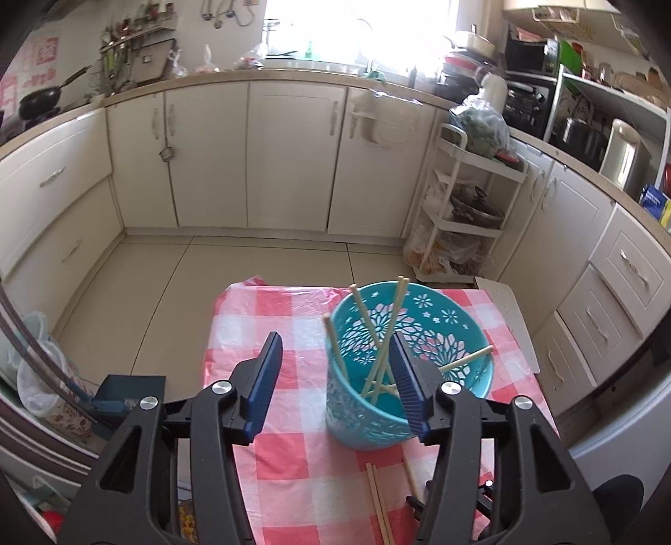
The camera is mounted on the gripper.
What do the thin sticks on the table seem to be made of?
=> Wood or bamboo
For this image, determine the depth of the spot at pixel column 366, row 242. (in mm)
=> 1255
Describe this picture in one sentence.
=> A wide-angle view of a kitchen with pale cabinets, where a two-fingered gripper is in front of a container and some sticks on a cloth-covered table.
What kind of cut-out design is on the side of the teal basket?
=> Flowers
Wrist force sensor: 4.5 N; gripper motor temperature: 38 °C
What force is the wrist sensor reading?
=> The wrist force sensor reads 4.5 N.
Not the pixel distance, the real one: how far is the red-and-white checked tablecloth at column 294, row 470 from the teal basket at column 365, row 419 in mm?
=> 137
